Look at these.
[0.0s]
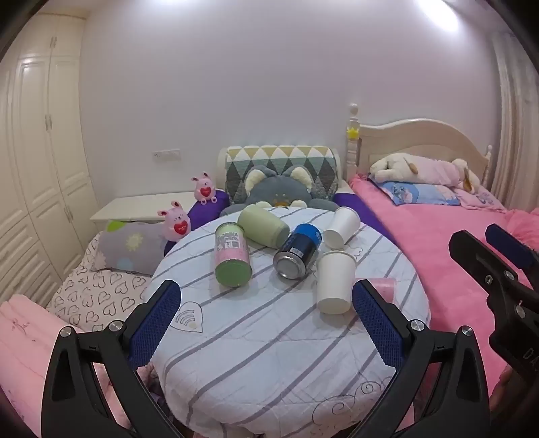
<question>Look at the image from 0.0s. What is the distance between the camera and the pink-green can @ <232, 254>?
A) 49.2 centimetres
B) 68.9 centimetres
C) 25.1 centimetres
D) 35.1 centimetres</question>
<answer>D</answer>
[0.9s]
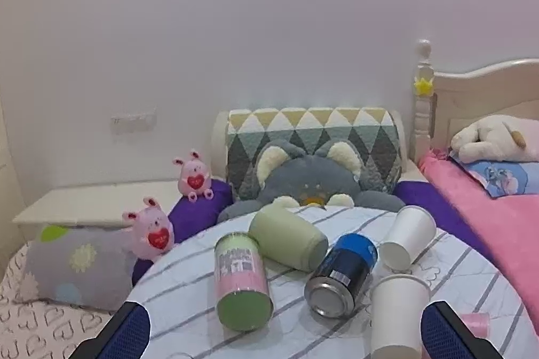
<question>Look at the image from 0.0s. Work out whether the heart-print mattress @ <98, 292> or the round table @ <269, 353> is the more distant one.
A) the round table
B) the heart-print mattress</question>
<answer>B</answer>
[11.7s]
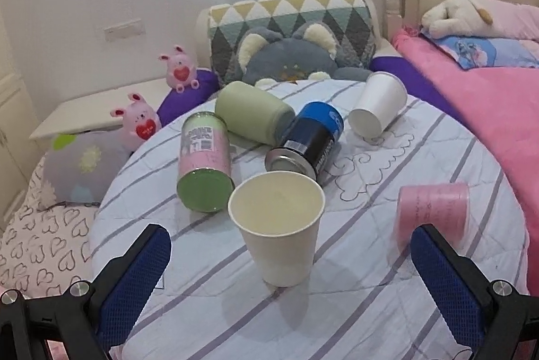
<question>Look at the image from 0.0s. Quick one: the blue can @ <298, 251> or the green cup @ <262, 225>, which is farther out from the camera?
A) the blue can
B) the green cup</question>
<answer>B</answer>
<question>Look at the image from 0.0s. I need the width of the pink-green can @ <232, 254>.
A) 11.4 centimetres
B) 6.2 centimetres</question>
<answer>B</answer>
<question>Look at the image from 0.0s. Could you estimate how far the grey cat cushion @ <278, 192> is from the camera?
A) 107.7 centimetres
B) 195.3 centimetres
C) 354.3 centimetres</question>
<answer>A</answer>
